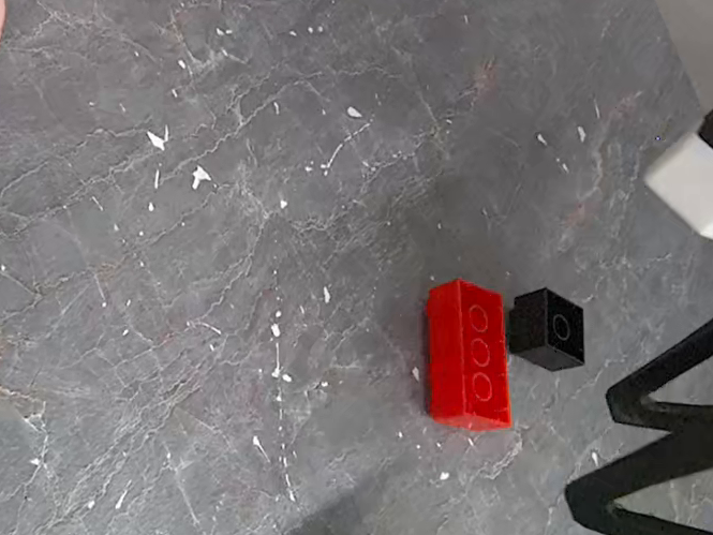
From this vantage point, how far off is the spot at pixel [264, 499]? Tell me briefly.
11.4 inches or so.

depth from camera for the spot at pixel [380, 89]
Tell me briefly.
It's 16.4 inches away.

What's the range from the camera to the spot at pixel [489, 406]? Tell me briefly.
Roughly 14.5 inches.

